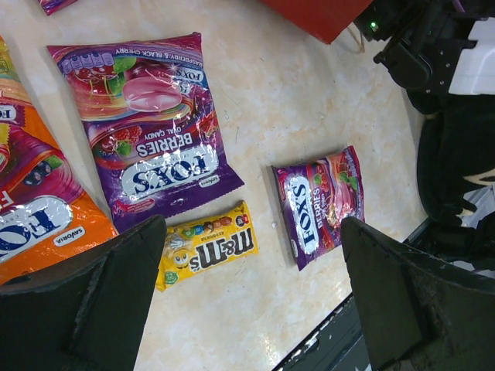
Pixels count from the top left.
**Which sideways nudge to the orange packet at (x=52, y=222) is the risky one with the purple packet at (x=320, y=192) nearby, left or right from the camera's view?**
Right.

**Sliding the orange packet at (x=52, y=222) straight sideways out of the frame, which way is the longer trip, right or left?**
Right.

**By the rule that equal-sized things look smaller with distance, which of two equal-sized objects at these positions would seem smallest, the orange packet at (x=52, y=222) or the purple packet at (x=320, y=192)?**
The purple packet.

